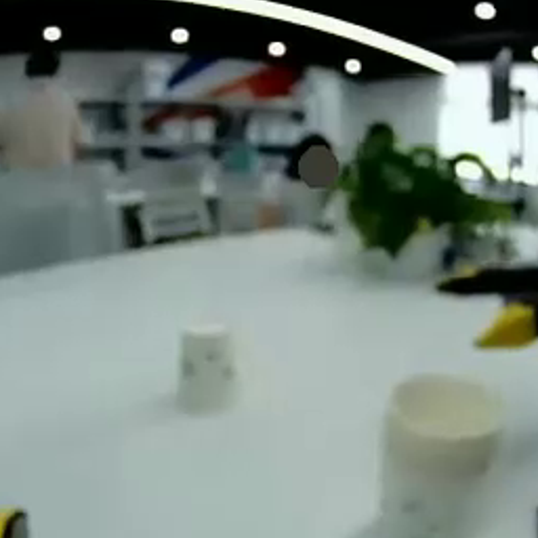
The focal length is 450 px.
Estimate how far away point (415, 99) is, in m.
5.598
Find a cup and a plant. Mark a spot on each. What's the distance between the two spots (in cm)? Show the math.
Cup: at (209, 347), depth ~ 42.2 cm
Plant: at (404, 194), depth ~ 78.2 cm
Offset in the image plane ~ 40.3 cm
Depth offset = 78.2 - 42.2 = 36.0 cm
Distance = sqrt(offset in the image plane**2 + depth offset**2) = sqrt(40.3**2 + 36.0**2) = 54.0 cm
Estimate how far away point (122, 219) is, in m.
2.874
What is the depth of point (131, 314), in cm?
71.0
